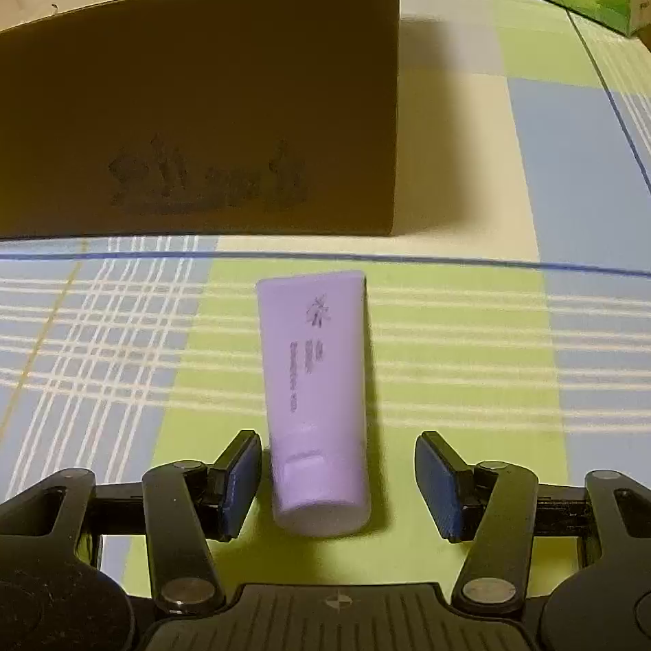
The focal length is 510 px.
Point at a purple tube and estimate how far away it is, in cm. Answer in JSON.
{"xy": [310, 317], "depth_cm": 18.1}
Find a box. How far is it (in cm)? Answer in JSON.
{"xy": [192, 69], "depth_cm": 16.0}
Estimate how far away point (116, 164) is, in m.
0.199
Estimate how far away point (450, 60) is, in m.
0.323
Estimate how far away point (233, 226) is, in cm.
22.8
